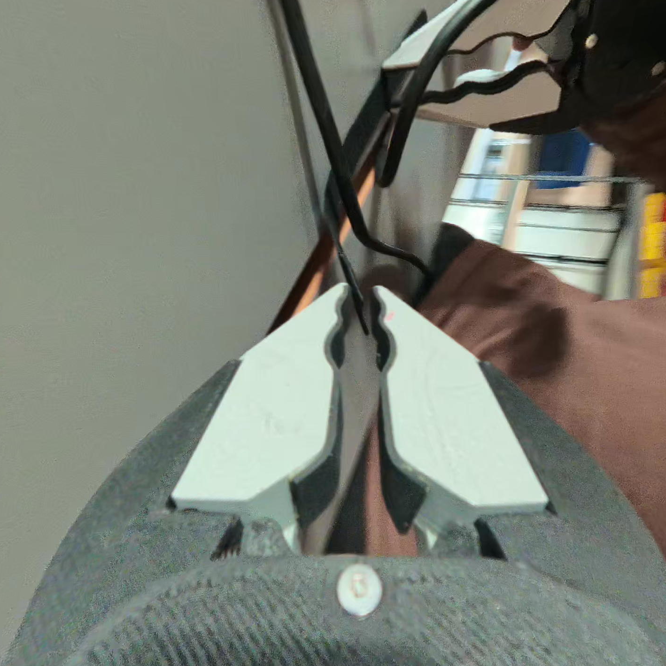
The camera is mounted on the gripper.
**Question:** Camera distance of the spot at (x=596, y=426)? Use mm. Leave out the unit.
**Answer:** 236

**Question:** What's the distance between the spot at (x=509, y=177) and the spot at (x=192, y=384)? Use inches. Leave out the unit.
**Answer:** 83.2

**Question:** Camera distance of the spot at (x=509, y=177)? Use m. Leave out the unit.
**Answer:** 1.847

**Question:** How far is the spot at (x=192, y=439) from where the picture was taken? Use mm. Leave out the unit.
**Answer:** 78

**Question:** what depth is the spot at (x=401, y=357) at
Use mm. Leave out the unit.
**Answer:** 96

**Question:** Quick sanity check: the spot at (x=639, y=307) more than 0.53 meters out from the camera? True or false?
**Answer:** False.

